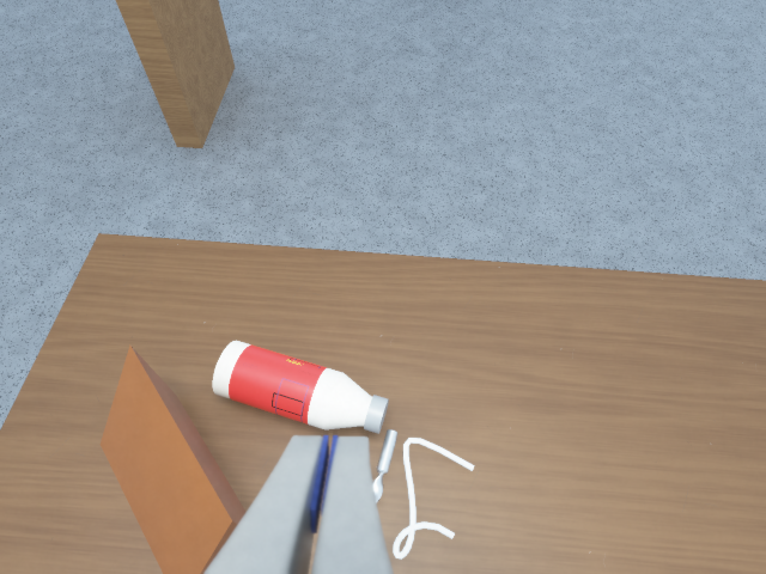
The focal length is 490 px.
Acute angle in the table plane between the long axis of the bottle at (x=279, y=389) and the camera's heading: 75°
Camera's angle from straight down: 33°
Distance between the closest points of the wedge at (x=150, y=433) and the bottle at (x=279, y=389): 29 mm
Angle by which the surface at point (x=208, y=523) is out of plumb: 34°
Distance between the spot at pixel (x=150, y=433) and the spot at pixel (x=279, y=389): 100 mm
